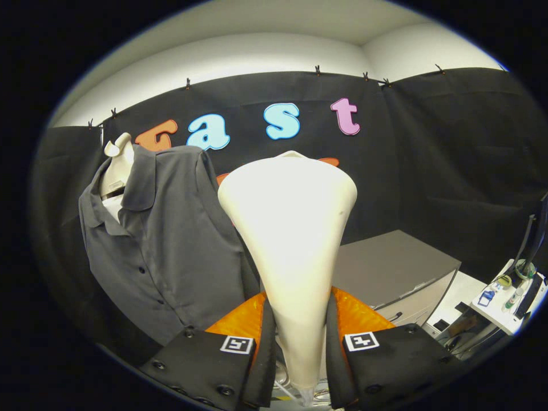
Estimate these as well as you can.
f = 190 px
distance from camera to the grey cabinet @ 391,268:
40.4 centimetres
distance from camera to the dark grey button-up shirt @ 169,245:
31.1 centimetres
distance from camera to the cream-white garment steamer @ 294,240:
11.1 centimetres
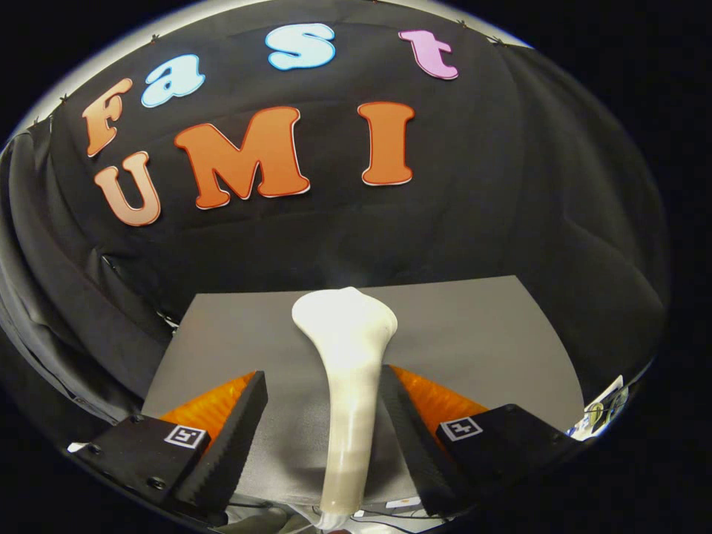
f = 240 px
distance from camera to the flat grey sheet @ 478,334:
28.5 centimetres
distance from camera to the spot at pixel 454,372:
23.8 centimetres
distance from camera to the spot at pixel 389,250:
91.0 centimetres
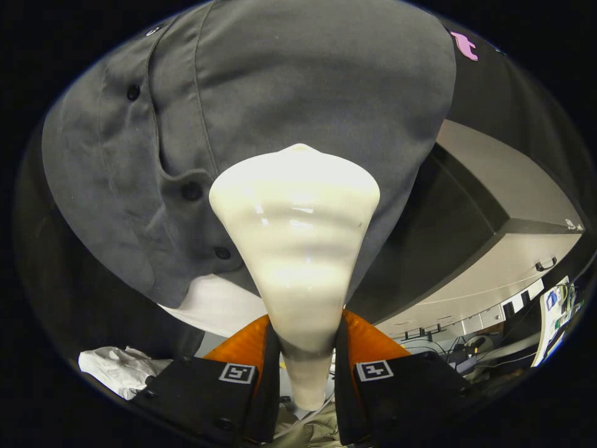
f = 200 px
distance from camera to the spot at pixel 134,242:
16.9 centimetres
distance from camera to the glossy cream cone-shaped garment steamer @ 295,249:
11.4 centimetres
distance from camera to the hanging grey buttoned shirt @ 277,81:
8.5 centimetres
